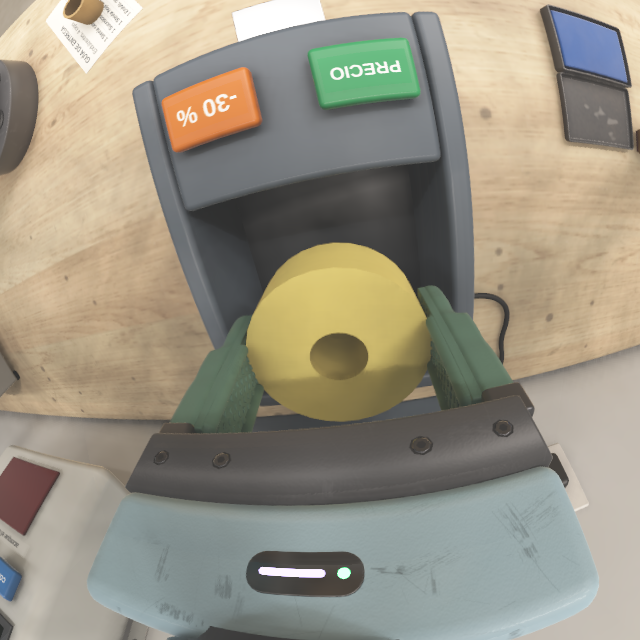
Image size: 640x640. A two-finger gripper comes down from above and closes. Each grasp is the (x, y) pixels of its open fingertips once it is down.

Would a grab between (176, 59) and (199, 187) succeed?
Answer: Yes

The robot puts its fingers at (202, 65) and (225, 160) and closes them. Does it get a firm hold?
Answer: Yes

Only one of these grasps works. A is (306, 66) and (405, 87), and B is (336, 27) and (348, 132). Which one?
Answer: B

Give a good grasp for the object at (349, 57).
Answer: [[351, 26], [374, 126]]

